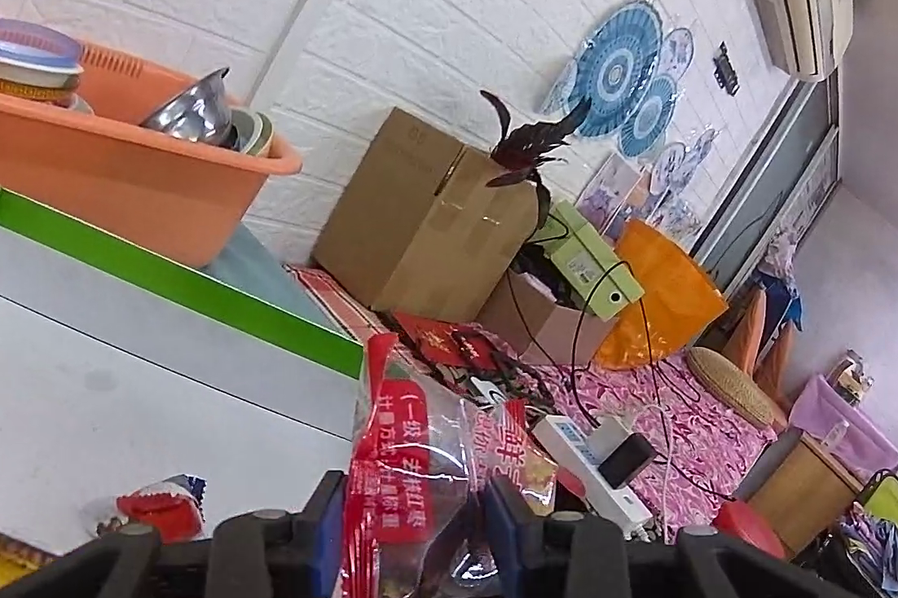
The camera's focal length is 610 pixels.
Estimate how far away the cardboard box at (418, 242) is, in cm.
81.2
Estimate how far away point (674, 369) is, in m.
1.689
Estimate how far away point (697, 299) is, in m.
1.222
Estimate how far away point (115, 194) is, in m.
0.351
